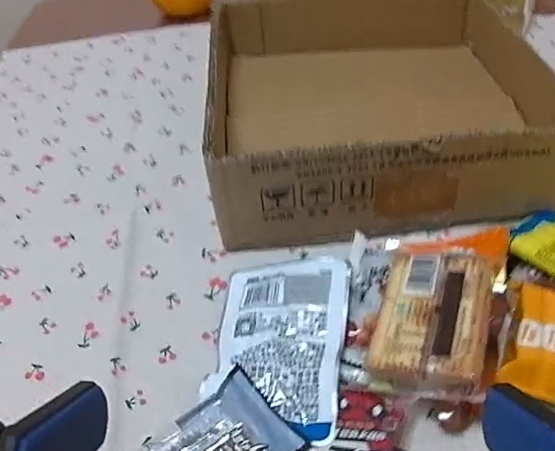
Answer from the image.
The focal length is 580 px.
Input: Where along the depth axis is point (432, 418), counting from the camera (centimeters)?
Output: about 28cm
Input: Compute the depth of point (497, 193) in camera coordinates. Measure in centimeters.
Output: about 36cm
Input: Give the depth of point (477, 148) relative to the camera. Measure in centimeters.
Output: about 33cm
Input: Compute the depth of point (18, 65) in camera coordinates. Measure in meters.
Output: about 0.59m
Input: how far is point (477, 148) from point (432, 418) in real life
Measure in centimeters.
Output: about 16cm
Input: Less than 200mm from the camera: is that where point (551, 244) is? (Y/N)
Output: N
